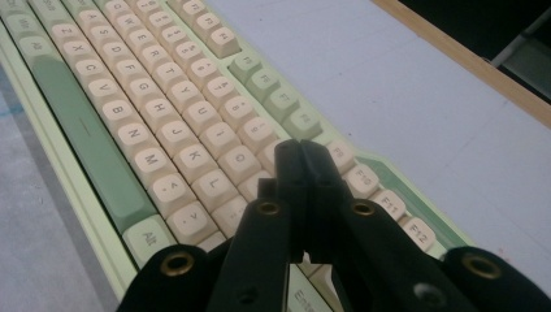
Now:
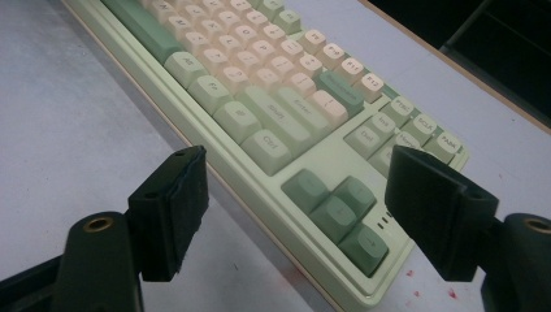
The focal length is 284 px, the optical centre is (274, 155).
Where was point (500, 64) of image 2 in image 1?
out of view
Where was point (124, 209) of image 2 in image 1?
out of view
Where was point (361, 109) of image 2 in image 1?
hidden
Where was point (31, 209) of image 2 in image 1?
out of view
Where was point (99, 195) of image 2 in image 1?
out of view
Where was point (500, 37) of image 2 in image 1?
out of view
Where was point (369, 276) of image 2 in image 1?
out of view
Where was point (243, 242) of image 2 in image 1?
out of view
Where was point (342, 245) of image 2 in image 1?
out of view
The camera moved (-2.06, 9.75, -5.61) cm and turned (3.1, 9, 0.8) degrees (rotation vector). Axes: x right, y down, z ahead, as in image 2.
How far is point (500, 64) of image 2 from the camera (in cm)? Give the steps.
In image 1: out of view, so can't triangulate
Depth by eye ≈ 131.3 cm
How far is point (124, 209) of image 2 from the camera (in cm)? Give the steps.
In image 1: out of view, so can't triangulate
Depth by eye ≈ 13.0 cm
